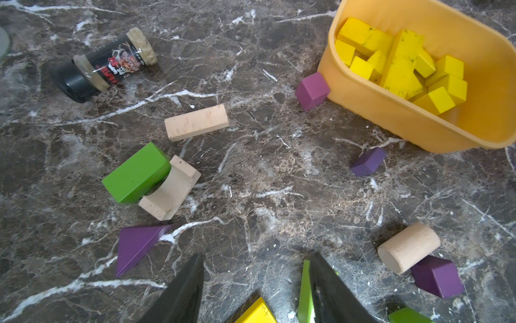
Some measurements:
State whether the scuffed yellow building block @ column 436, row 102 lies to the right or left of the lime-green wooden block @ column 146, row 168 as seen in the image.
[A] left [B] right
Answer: B
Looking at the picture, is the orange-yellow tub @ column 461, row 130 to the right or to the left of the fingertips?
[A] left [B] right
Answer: B
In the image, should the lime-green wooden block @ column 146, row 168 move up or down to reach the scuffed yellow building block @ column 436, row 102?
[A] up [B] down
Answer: A
